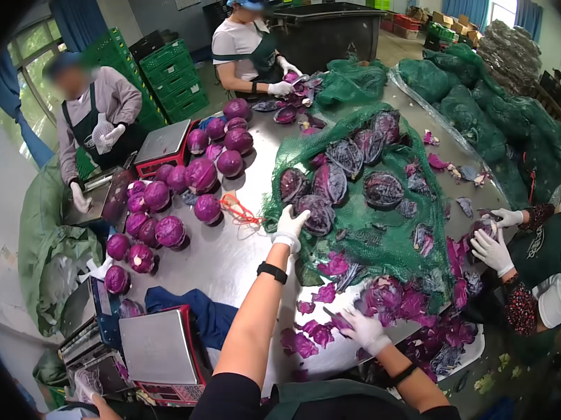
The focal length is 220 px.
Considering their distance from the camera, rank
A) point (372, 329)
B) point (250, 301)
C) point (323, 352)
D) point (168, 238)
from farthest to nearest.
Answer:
point (168, 238) → point (323, 352) → point (372, 329) → point (250, 301)

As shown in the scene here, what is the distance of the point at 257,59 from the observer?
88.5 centimetres

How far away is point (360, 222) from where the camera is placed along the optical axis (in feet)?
2.115

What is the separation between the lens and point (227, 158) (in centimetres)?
75.9

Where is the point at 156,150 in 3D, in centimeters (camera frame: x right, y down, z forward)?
(-59.0, -27.5, 86.9)

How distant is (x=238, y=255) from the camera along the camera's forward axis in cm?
66.5

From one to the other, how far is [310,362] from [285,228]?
0.375m

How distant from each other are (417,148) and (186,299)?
967mm

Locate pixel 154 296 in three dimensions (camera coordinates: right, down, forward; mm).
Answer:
(-450, 305, 622)

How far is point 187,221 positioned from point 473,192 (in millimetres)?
1137

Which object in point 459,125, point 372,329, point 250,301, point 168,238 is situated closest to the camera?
point 250,301

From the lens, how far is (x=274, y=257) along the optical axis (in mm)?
450

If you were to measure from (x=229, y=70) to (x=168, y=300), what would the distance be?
40.04 inches

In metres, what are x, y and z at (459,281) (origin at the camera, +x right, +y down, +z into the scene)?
(0.541, 0.223, 0.462)

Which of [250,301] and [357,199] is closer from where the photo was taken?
[250,301]

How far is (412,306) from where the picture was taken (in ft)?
1.459

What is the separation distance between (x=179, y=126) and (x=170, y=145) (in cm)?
13.3

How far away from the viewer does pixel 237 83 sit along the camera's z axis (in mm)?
915

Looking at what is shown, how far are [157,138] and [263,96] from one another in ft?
1.964

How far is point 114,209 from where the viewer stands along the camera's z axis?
0.775 meters

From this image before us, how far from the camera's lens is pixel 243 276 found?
2.065ft

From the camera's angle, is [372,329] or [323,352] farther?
[323,352]
